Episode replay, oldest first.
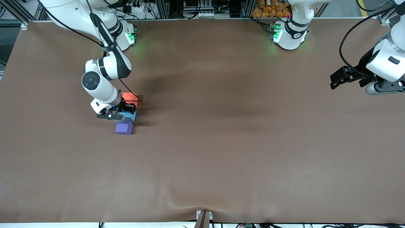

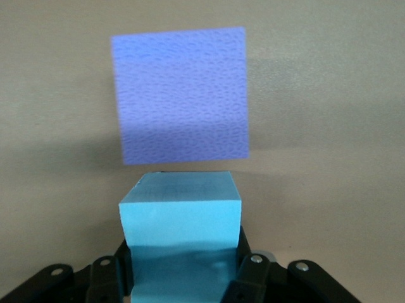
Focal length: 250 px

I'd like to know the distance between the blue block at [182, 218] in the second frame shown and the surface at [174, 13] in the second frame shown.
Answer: 13cm
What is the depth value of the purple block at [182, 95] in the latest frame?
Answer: 11cm
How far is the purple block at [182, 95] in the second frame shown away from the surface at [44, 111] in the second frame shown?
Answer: 12cm
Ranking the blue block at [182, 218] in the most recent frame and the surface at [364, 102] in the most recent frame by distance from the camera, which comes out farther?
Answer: The surface at [364, 102] in the most recent frame
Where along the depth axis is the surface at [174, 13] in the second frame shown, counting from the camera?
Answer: 16cm
